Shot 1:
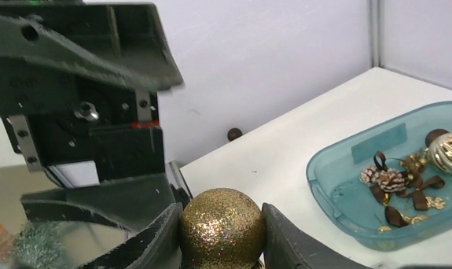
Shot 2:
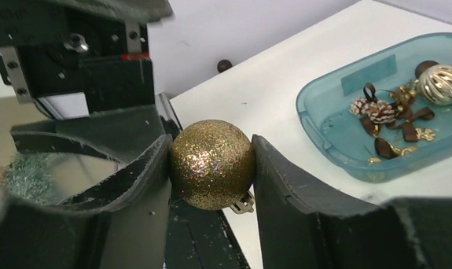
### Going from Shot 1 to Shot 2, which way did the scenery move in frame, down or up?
Up.

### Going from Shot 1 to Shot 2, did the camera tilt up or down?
Down.

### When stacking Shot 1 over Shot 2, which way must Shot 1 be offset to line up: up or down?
Up.

